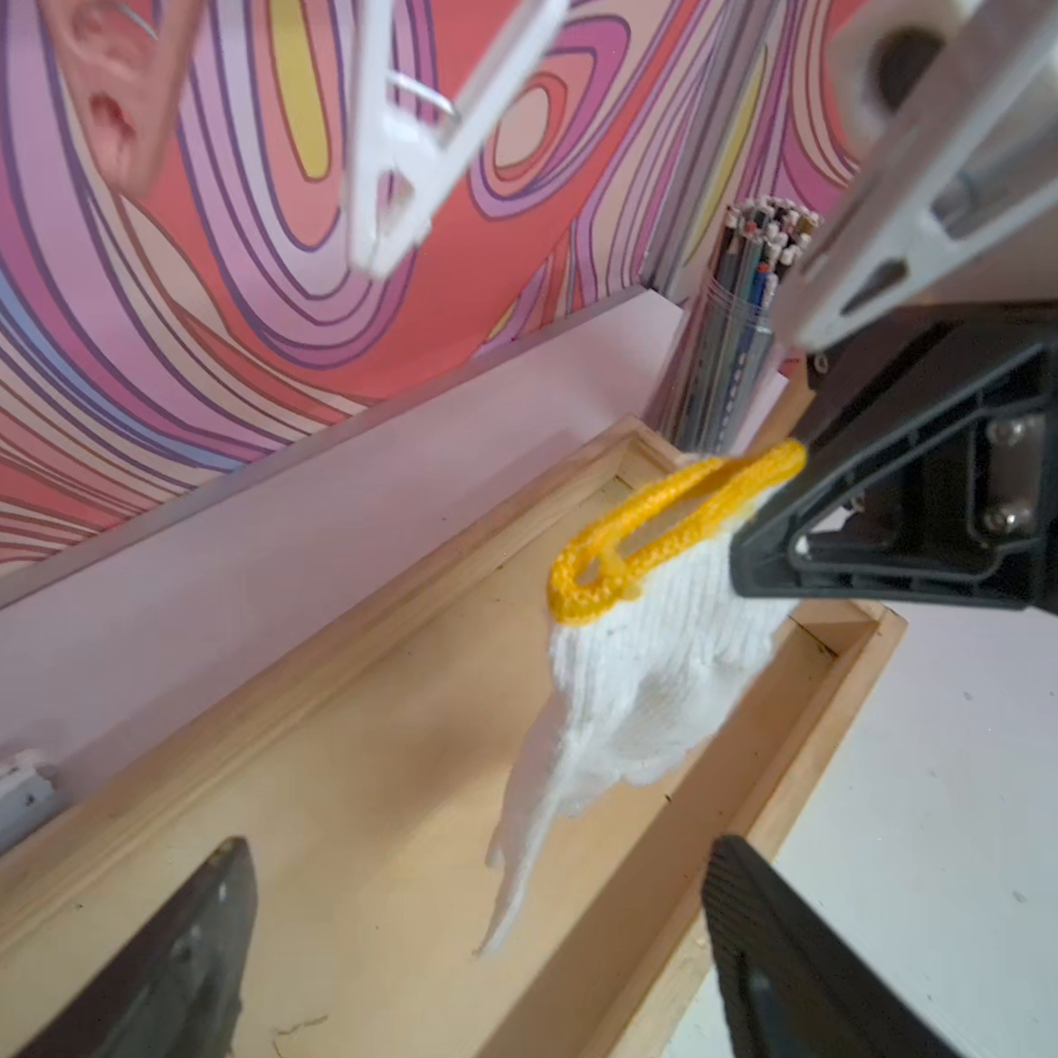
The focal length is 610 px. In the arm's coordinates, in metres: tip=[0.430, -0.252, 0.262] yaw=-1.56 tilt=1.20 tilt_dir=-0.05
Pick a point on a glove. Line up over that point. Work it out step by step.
Glove: pixel (644, 653)
Going straight down, the gripper lands at: (400, 1026)
Error right in the image ≈ 0.047 m
Error up in the image ≈ 0.057 m
Image right, in the arm's axes = (cos(yaw), sin(yaw)) = (cos(-1.56), sin(-1.56)) = (0.011, -1.000)
Image up, in the arm's axes = (-sin(yaw), cos(yaw)) = (1.000, 0.011)
Move = error right * image right + error up * image up = 0.047 * (0.011, -1.000) + 0.057 * (1.000, 0.011) = (0.058, -0.046) m
Target = tip + move = (0.430, -0.252) + (0.058, -0.046) = (0.488, -0.298) m
Length of the move = sqrt(0.058^2 + (-0.046)^2) = 0.074 m
Lined up before the move (within 0.02 m)? 0.074 >= 0.02, so no
